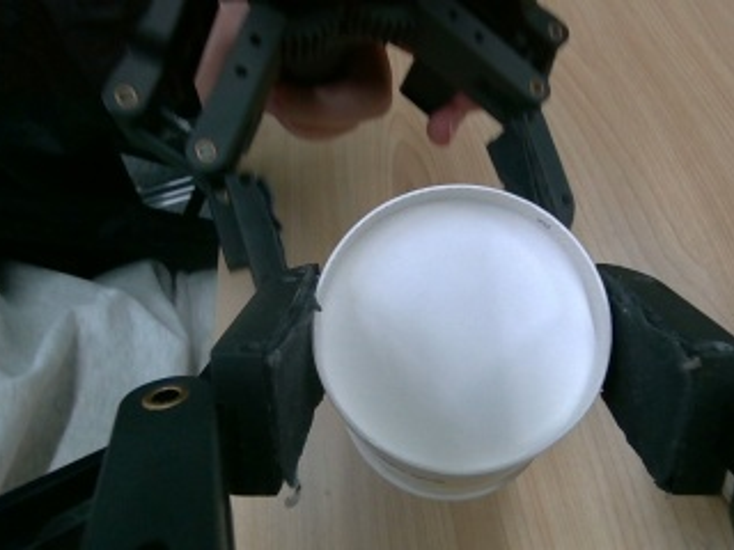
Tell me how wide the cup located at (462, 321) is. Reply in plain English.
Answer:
The estimated width of the cup located at (462, 321) is 5.1 cm.
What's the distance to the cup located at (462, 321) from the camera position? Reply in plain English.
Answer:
The cup located at (462, 321) sits 8.7 cm from the camera.
